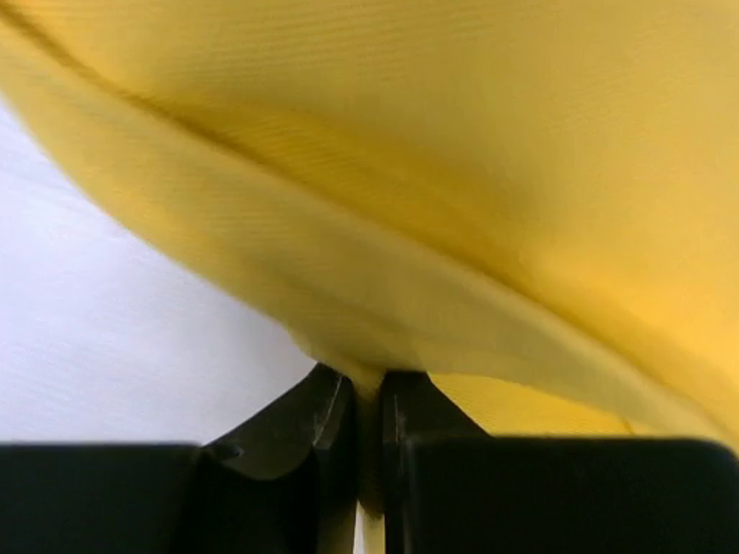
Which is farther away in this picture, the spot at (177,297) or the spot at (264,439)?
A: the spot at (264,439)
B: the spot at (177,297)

B

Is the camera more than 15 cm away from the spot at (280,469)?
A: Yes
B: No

B

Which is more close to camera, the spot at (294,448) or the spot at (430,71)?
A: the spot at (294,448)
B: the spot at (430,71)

A

